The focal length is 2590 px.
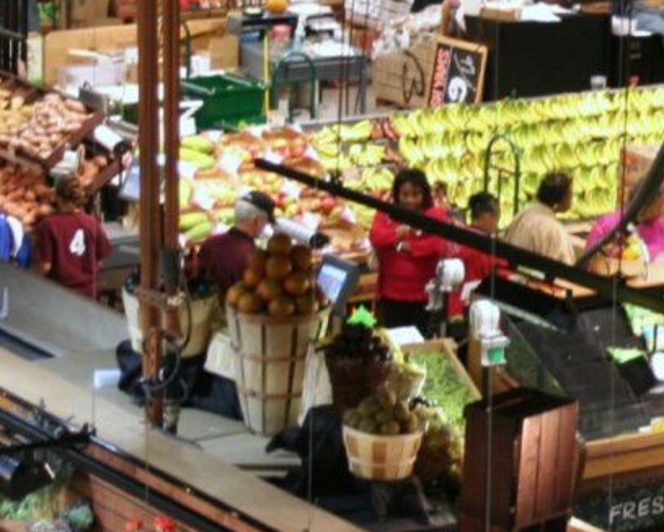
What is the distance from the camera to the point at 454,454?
332 inches

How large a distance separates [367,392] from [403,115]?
5487 mm

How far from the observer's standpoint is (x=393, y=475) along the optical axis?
26.5ft

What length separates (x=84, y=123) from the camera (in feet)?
40.7

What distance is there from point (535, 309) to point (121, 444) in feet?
4.73

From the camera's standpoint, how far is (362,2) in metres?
18.1

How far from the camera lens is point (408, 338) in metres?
9.96

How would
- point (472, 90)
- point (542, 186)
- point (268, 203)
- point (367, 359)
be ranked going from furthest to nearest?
point (472, 90), point (542, 186), point (268, 203), point (367, 359)

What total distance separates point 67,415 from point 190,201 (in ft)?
13.0

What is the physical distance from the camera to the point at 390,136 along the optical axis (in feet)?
43.2

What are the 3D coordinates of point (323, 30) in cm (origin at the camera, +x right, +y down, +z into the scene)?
(-5, -157, 1721)

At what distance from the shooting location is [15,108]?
13.0 meters

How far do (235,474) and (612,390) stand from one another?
3421 mm

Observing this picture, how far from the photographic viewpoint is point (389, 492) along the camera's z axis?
8106 millimetres

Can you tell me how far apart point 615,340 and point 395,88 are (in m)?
4.93

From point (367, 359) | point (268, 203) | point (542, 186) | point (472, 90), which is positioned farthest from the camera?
point (472, 90)

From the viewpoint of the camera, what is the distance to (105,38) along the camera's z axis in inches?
639

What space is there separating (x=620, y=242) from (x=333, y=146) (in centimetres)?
223

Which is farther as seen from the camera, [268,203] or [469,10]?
[469,10]

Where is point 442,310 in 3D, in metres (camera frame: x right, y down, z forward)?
(0.47, 0.19, 10.91)

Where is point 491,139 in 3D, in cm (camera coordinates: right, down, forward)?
(78, -62, 1261)

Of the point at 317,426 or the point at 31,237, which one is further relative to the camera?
the point at 31,237

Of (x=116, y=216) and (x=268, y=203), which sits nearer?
(x=268, y=203)
